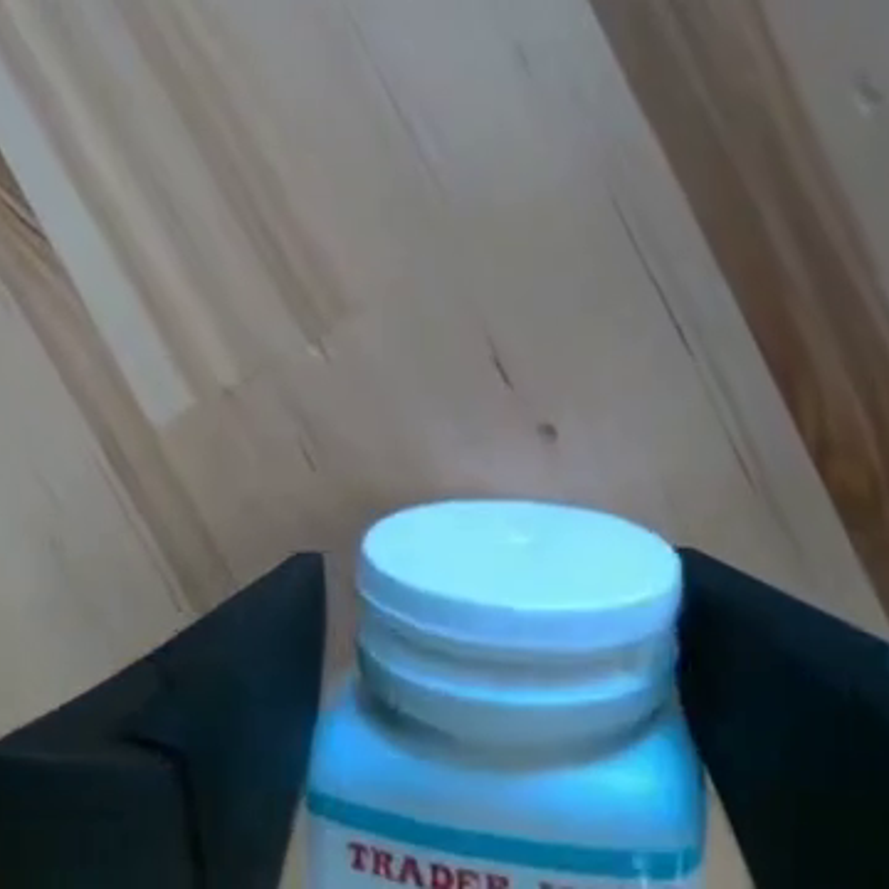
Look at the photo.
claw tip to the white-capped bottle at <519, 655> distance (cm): 2.7
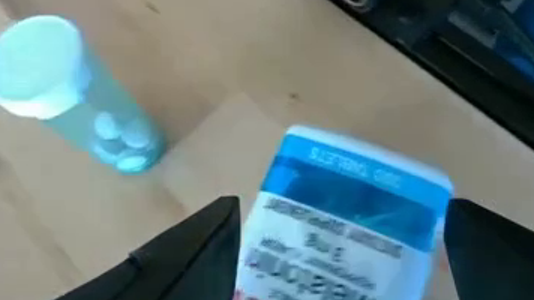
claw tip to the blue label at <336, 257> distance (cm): 1.3
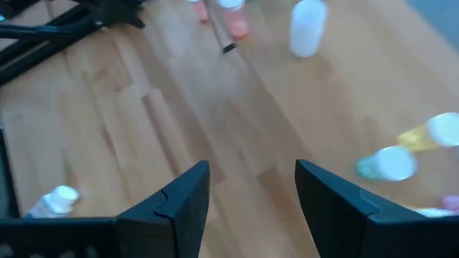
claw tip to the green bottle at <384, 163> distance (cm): 13.3
